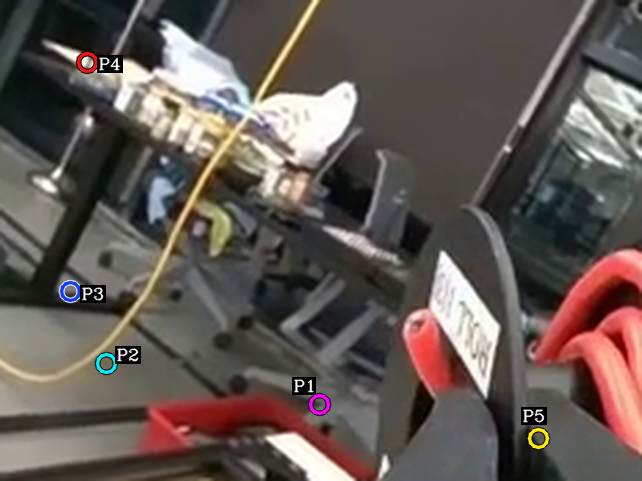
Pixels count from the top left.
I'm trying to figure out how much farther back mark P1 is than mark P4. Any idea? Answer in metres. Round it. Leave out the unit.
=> 0.5
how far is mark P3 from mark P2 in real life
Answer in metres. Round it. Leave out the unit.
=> 0.5
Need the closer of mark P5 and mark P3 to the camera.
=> mark P5
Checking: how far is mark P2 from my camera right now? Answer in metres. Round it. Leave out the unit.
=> 3.0
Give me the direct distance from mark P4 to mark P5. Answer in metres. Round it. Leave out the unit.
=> 2.7
